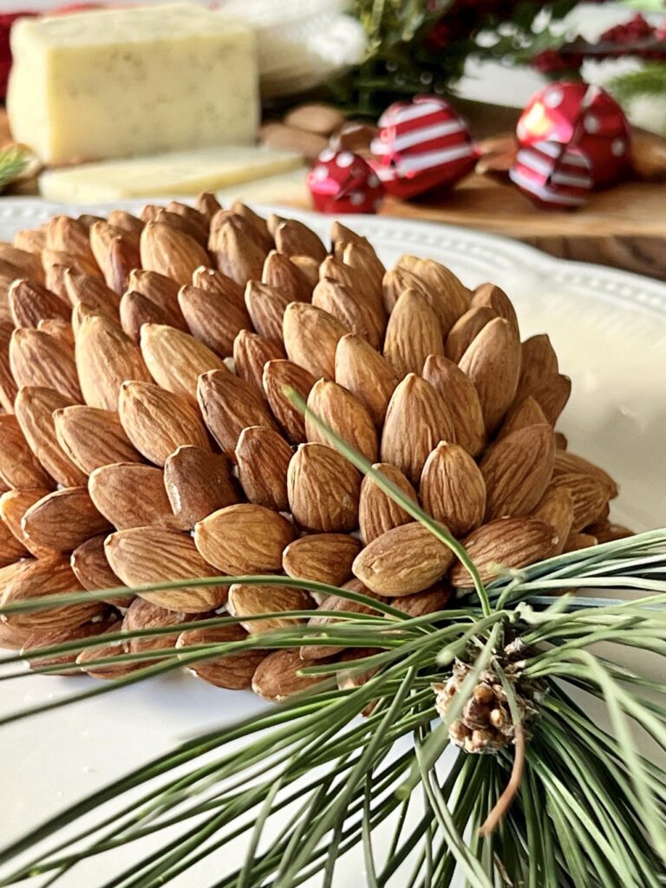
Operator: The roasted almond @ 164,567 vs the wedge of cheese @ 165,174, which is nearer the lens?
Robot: The roasted almond.
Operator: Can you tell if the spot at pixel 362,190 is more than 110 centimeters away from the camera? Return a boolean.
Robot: False
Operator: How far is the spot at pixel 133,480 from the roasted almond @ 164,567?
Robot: ~1.5 centimeters.
